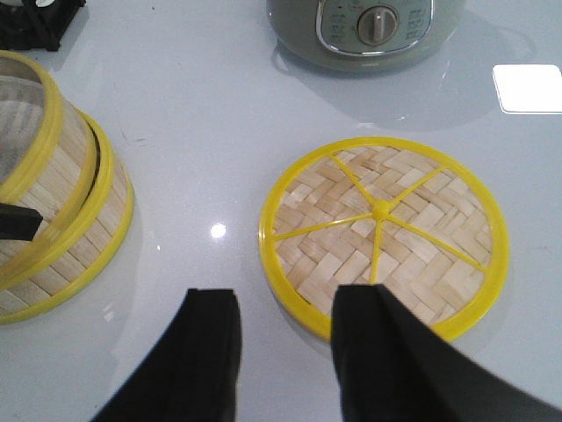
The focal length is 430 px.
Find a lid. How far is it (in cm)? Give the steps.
Location: (384, 233)
Edges: (258, 239), (507, 239)
Apparent size = 507 - 258 = 249 px
Actual size ~ 21.9 cm
Distance from the camera = focal length * actual size / apparent size = 430 * 21.9 / 249 = 37.8 cm
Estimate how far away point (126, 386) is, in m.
0.074
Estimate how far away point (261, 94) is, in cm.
53.7
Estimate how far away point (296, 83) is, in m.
0.544
